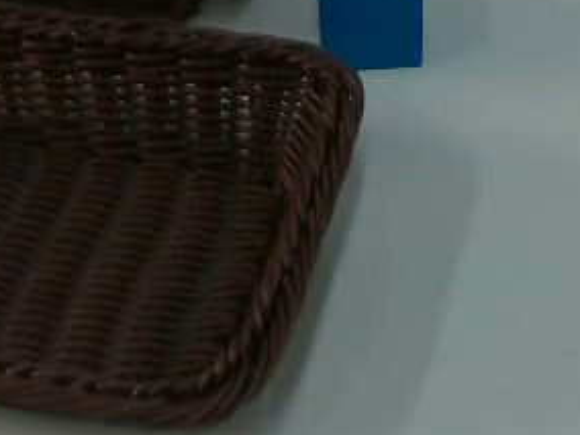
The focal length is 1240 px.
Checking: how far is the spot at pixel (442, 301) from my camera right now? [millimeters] 505 millimeters
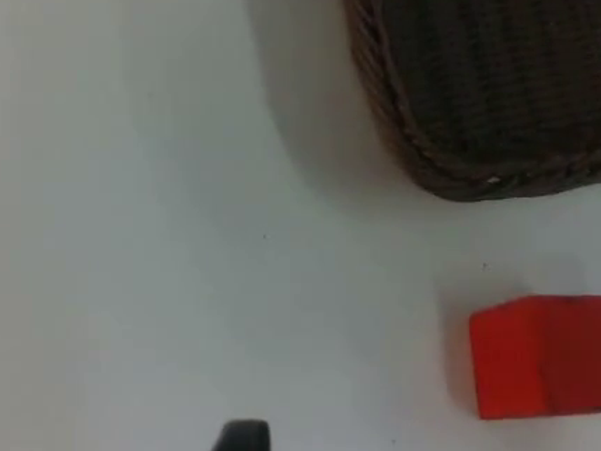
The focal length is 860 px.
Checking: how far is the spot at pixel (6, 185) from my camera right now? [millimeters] 342 millimeters
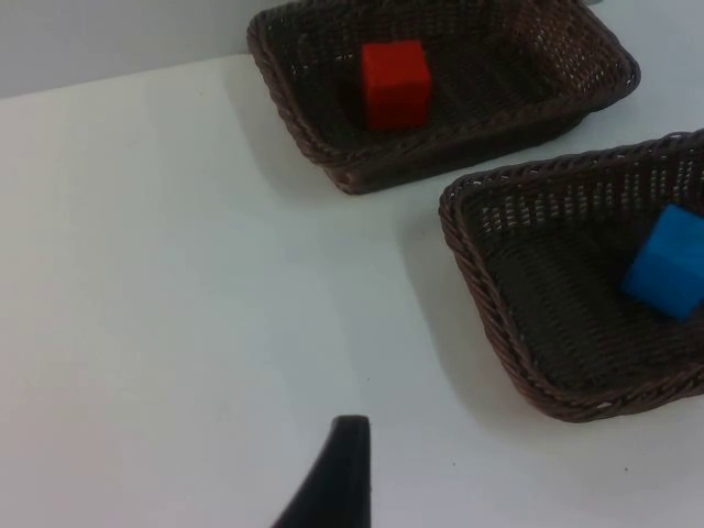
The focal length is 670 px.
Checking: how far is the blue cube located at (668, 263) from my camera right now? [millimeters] 454 millimeters
